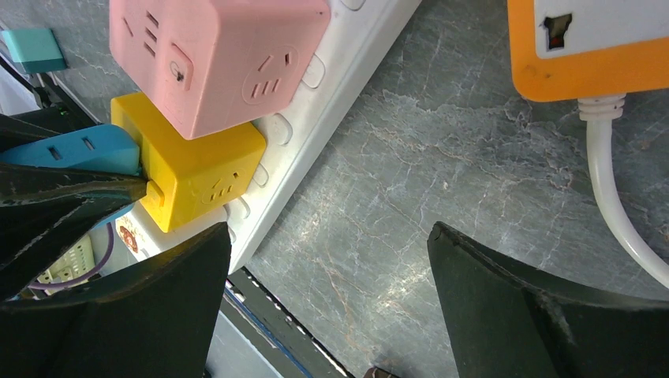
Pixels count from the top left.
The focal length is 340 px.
How far is the white power strip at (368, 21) from the closed-fingertip point along each camera axis (x right, y down, z forward)? Report x, y, z in m, measured from the fingertips.
(0.016, -0.086, -0.011)

What would the camera-frame (x right, y down, z forward) coordinates of the pink charger be, in m, if you shifted the origin to the gripper's fingertips?
(-0.038, -0.062, -0.036)

